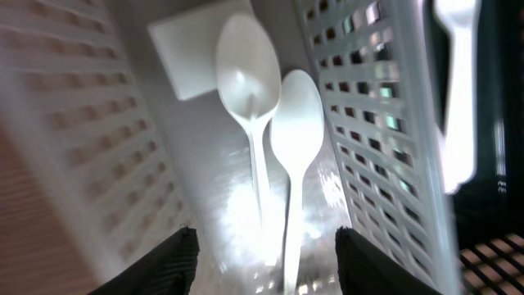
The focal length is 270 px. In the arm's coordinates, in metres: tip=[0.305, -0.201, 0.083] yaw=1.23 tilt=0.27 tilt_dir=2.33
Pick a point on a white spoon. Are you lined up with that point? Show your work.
White spoon: pixel (297, 123)
Where the gripper would land: (247, 170)
Error right in the picture ≈ 0.032 m
Error up in the picture ≈ 0.032 m
Picture right, in the arm's axes = (cos(yaw), sin(yaw)) = (cos(1.23), sin(1.23)) = (0.334, 0.942)
Picture up, in the arm's axes = (-sin(yaw), cos(yaw)) = (-0.942, 0.334)
Move = error right × picture right + error up × picture up = 0.032 × (0.334, 0.942) + 0.032 × (-0.942, 0.334) = (-0.019, 0.041) m
New position = tip + move = (0.305, -0.201) + (-0.019, 0.041) = (0.286, -0.160) m
Distance to move = √((-0.019)² + 0.041²) = 0.045 m
Lined up (within 0.02 m)? 0.045 ≥ 0.02, so no
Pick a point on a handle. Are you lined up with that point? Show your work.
Handle: pixel (461, 132)
Where the gripper would land: (247, 170)
Error right in the picture ≈ 0.147 m
Error up in the picture ≈ 0.025 m
Picture right, in the arm's axes = (cos(yaw), sin(yaw)) = (cos(1.23), sin(1.23)) = (0.334, 0.942)
Picture up, in the arm's axes = (-sin(yaw), cos(yaw)) = (-0.942, 0.334)
Move = error right × picture right + error up × picture up = 0.147 × (0.334, 0.942) + 0.025 × (-0.942, 0.334) = (0.026, 0.147) m
New position = tip + move = (0.305, -0.201) + (0.026, 0.147) = (0.331, -0.054) m
Distance to move = √(0.026² + 0.147²) = 0.149 m
Lined up (within 0.02 m)? 0.149 ≥ 0.02, so no
